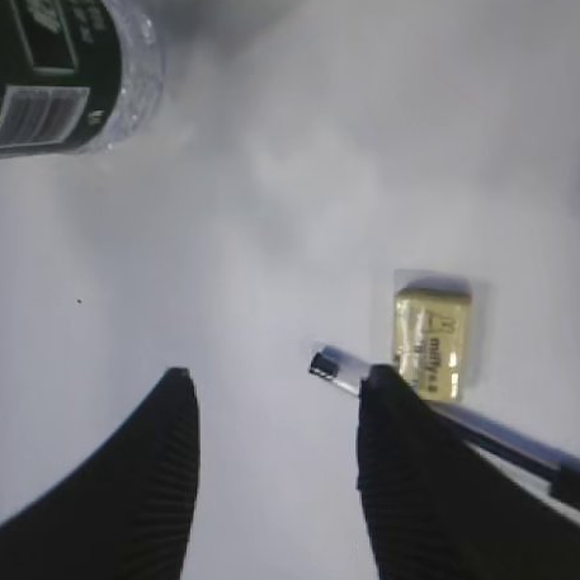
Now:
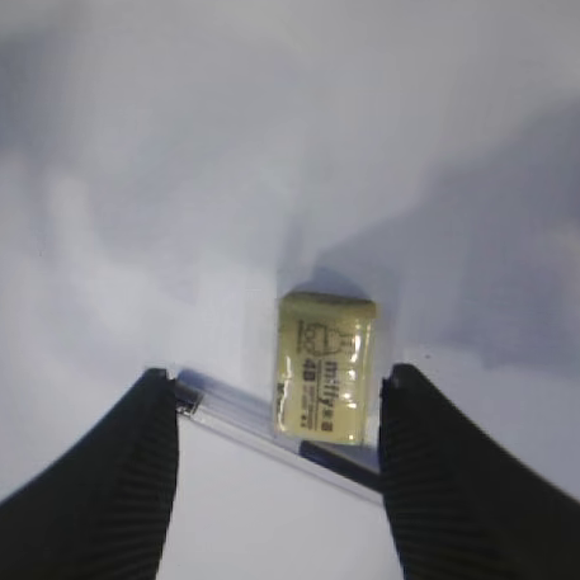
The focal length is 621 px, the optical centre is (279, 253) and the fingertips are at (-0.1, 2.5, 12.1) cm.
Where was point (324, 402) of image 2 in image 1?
[429, 370]
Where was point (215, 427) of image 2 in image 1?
[351, 390]
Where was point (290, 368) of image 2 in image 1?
[405, 343]
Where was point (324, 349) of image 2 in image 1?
[429, 329]
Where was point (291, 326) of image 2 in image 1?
[404, 312]
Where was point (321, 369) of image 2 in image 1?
[427, 344]
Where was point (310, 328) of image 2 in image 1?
[418, 313]
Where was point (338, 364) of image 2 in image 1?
[440, 340]
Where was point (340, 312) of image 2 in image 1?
[442, 302]
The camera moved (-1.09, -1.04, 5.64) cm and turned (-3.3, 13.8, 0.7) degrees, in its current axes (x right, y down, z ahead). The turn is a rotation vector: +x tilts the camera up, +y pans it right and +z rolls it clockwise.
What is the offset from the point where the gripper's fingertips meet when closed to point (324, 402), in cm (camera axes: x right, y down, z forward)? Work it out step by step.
In image 1: (429, 370)
Lens distortion: small
Corrected for the turn = (429, 370) rotated by (3.3, -13.8, -0.7) degrees = (277, 330)
Disparity in y = 330 - 402 = -72 px
Pixels from centre = 330 - 253 = 77 px
Depth = (focal length * move down - pixels from centre * move ahead) / disparity = (621 * (-1.04) - 77 * 5.64) / (-72) = (-645.84 - 434.28) / (-72) = -1080.12 / (-72) = 15.0 cm
Right of the camera = (x - centre x) * depth / focal length = (324 - 279) * 15.0 / 621 = 1.1 cm
Down from the camera = (y - centre y) * depth / focal length = (402 - 253) * 15.0 / 621 = 3.6 cm
Offset = (right, down, depth) - fingertips = (1.1, 3.6, 15.0) - (-0.1, 2.5, 12.1) = (1.2, 1.1, 2.9) cm
Is that point where the fingertips would close? no
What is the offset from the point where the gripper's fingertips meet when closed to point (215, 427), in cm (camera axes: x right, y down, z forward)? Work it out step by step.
In image 1: (351, 390)
Lens distortion: small
Corrected for the turn = (351, 390) rotated by (3.3, -13.8, -0.7) degrees = (202, 353)
Disparity in y = 353 - 427 = -74 px
Pixels from centre = 353 - 253 = 100 px
Depth = (focal length * move down - pixels from centre * move ahead) / disparity = (621 * (-1.04) - 100 * 5.64) / (-74) = (-645.84 - 564) / (-74) = -1209.84 / (-74) = 16.3 cm
Right of the camera = (x - centre x) * depth / focal length = (215 - 279) * 16.3 / 621 = -1.7 cm
Down from the camera = (y - centre y) * depth / focal length = (427 - 253) * 16.3 / 621 = 4.6 cm
Offset = (right, down, depth) - fingertips = (-1.7, 4.6, 16.3) - (-0.1, 2.5, 12.1) = (-1.6, 2.1, 4.2) cm
Is that point where the fingertips would close? no
